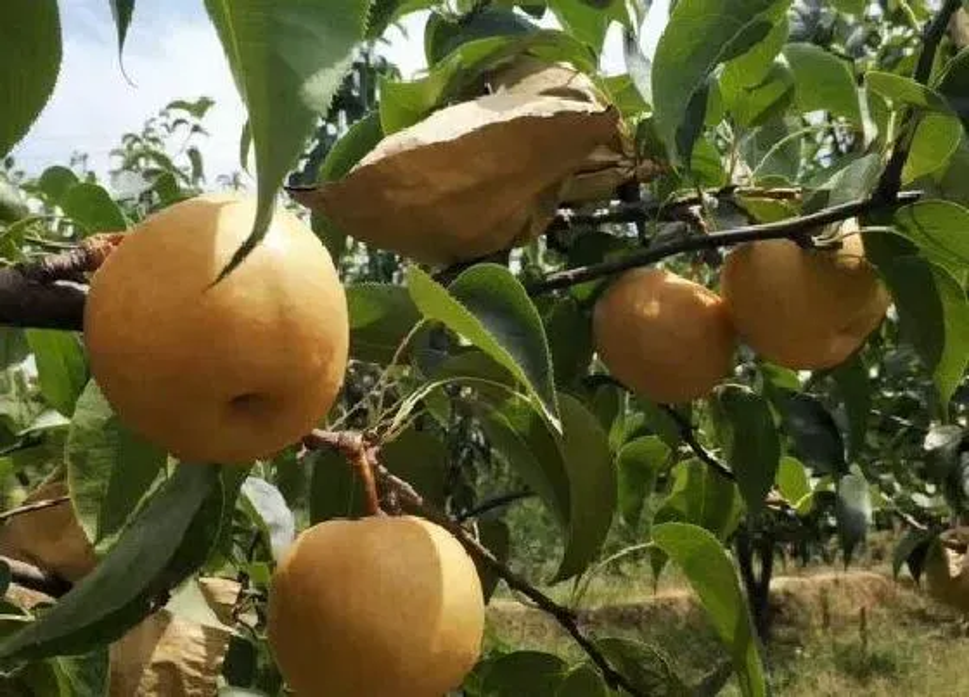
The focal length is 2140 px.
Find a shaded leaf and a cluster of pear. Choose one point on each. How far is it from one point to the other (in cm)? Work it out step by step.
Shaded leaf: at (106, 467), depth: about 93.0 cm
Cluster of pear: at (746, 308), depth: about 113.2 cm
Offset in the image plane: about 31.1 cm
Depth offset = 113.2 - 93.0 = 20.2 cm
Total distance = sqrt(offset in the image plane^2 + depth offset^2) = sqrt(31.1^2 + 20.2^2) = 37.1 cm
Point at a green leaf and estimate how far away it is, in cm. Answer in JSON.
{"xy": [471, 70], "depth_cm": 100.9}
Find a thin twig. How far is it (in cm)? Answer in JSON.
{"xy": [718, 241], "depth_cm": 108.0}
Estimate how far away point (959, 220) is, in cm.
103.8
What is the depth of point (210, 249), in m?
0.763
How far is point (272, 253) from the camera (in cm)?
76.7
